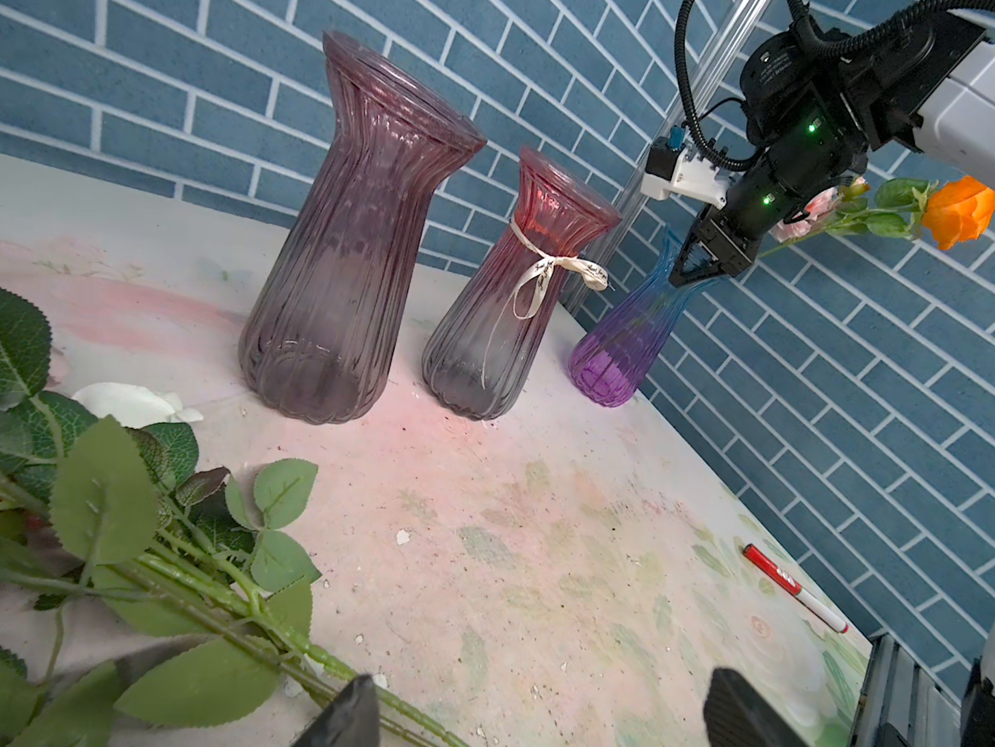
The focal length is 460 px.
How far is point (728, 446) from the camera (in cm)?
77.7
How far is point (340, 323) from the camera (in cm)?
30.3
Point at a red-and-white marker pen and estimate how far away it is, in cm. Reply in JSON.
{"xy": [753, 553], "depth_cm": 57.2}
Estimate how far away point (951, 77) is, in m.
0.328
